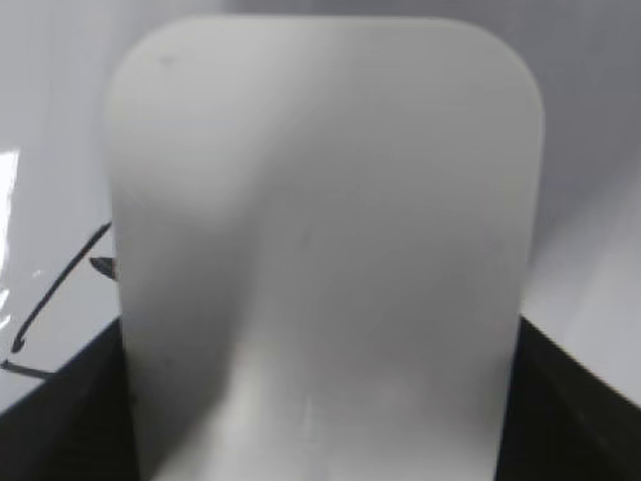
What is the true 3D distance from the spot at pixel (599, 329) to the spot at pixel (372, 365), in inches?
About 3.0 inches.

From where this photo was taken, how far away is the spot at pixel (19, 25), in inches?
The spot at pixel (19, 25) sits about 5.8 inches away.

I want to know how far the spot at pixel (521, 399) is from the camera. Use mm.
Approximately 94 millimeters.

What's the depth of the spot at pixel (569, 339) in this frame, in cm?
Close to 15.3 centimeters.

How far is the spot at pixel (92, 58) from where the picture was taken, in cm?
Its depth is about 14.8 centimeters.

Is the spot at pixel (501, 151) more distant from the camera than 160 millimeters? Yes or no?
No.

